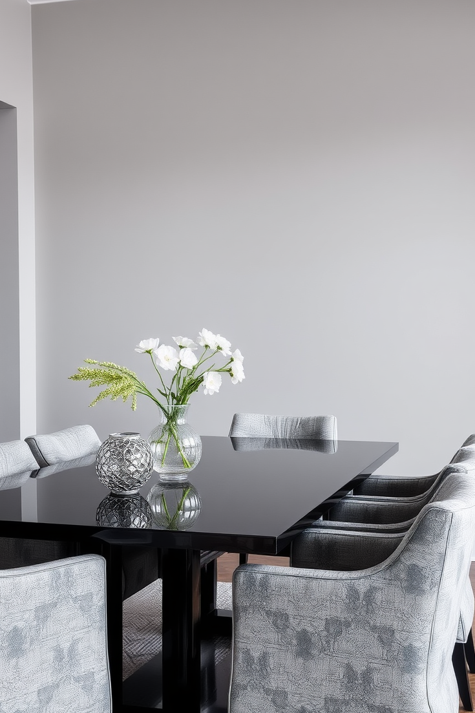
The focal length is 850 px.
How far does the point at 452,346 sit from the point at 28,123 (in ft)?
10.4

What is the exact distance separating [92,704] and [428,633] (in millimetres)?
844

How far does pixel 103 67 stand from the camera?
5716 mm

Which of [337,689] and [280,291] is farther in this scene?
[280,291]

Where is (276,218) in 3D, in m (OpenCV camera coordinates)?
(0.24, -0.87, 5.38)

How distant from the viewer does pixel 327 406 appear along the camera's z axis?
530 cm

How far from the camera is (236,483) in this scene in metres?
2.72

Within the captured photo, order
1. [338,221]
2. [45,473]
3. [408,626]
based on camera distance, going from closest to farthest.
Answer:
[408,626] → [45,473] → [338,221]

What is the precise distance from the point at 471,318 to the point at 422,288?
339 millimetres

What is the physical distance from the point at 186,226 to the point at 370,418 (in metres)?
1.71

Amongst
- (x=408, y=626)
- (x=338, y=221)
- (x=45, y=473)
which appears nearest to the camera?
(x=408, y=626)

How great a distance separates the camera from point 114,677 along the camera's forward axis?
8.07ft

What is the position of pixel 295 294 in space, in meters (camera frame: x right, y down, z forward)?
(0.36, -0.39, 5.36)

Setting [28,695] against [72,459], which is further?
[72,459]

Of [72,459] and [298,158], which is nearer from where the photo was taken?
[72,459]

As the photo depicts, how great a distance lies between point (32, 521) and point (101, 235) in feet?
12.7

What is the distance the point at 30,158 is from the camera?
583 centimetres

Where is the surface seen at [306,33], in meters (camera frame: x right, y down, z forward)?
(0.42, -1.99, 5.32)

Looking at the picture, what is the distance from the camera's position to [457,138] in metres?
5.06

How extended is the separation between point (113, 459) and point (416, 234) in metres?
3.19

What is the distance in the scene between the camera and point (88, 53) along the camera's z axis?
575 cm

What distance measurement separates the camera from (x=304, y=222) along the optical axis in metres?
5.33

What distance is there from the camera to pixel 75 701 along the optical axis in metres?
2.05
